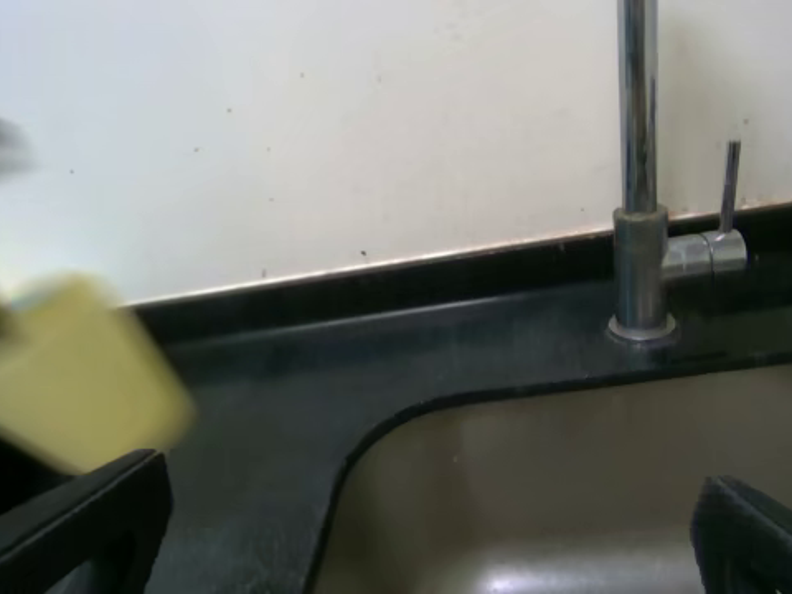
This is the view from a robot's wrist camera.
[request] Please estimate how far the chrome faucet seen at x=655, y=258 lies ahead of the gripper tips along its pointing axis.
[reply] Approximately 29.3 cm
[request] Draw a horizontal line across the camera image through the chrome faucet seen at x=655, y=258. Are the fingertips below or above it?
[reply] Below
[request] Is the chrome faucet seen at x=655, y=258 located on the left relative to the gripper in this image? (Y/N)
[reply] N
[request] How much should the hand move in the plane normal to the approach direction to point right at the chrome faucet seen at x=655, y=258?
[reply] 15.7 cm to the right, 8.1 cm down
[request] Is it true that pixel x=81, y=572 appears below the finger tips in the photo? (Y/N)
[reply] Y
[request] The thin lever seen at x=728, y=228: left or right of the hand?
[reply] Right
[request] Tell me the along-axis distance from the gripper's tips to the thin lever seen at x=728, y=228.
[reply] Approximately 30.7 cm
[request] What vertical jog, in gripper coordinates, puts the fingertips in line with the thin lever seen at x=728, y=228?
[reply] 6.3 cm down
